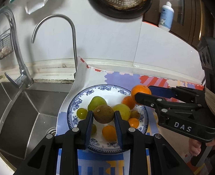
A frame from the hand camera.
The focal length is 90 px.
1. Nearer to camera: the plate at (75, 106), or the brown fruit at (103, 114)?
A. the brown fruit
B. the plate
A
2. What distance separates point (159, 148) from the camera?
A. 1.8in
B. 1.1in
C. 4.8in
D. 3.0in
A
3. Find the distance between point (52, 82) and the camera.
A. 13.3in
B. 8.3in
A
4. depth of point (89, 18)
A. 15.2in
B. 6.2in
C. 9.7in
C
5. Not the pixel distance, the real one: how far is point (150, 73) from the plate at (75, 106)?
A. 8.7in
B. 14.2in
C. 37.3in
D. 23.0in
B
